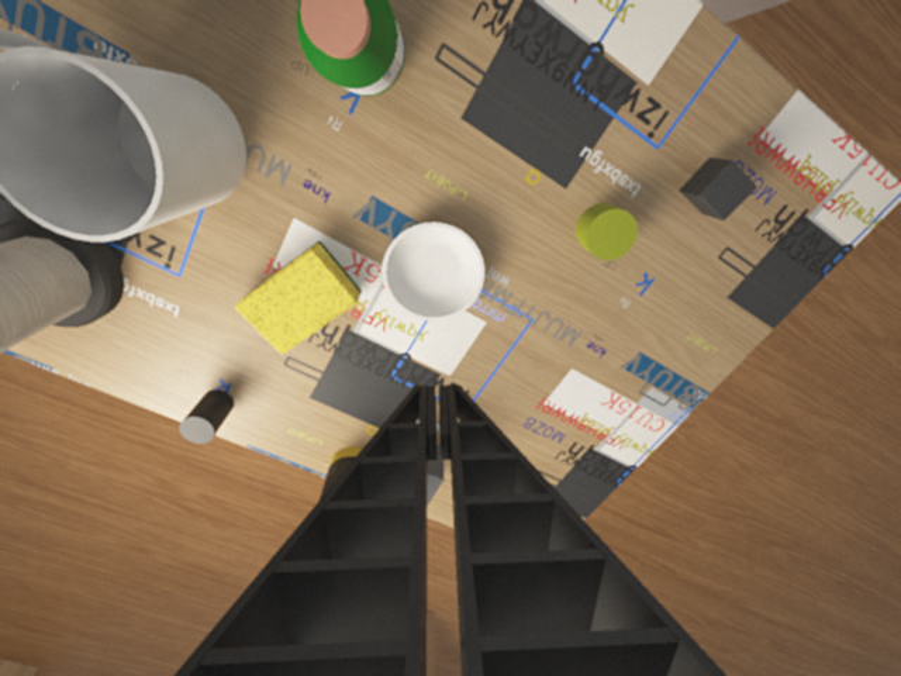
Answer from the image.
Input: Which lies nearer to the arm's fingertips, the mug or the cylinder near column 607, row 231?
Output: The cylinder, it's closer.
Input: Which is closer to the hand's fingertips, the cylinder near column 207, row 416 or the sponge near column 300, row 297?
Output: It's the sponge that's closer.
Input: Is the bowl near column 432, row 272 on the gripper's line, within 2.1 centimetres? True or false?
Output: false
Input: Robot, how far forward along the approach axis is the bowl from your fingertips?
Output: Something like 26.9 centimetres.
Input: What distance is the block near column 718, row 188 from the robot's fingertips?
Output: 32.1 centimetres away.
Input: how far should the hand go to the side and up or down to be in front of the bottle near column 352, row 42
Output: The move is 3.7 centimetres to the left and 9.5 centimetres up.
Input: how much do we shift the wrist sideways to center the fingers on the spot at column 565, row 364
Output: About 12.5 centimetres to the right.
